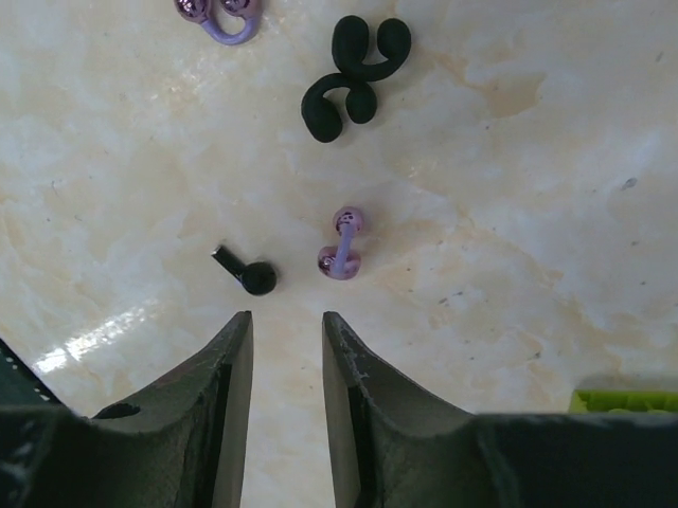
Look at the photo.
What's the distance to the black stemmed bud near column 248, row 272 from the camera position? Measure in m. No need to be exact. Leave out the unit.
0.20
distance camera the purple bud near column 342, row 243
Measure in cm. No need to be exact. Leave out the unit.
18
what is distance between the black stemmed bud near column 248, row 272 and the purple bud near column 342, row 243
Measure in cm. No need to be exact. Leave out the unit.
5
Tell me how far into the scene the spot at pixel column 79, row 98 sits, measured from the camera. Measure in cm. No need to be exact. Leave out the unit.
18
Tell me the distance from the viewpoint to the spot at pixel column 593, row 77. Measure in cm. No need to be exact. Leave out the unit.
17
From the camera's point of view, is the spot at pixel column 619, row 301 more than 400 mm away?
no
